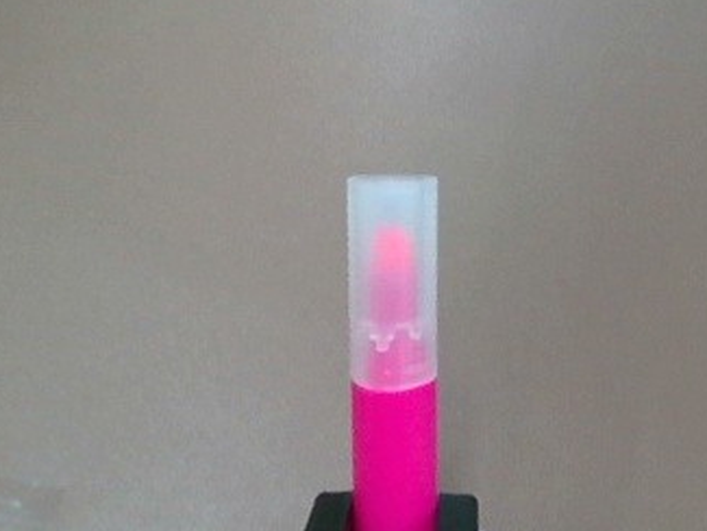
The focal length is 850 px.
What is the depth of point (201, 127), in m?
0.347
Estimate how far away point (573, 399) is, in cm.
30.6
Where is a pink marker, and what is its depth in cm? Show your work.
Location: (388, 207)
Edges: (353, 458), (436, 458)
Apparent span = 436 - 353 = 83 px
Physical span ≈ 1.4 cm
Depth = focal length * physical span / apparent span = 850 * 1.4 / 83 = 14.3 cm
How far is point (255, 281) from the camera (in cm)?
31.1
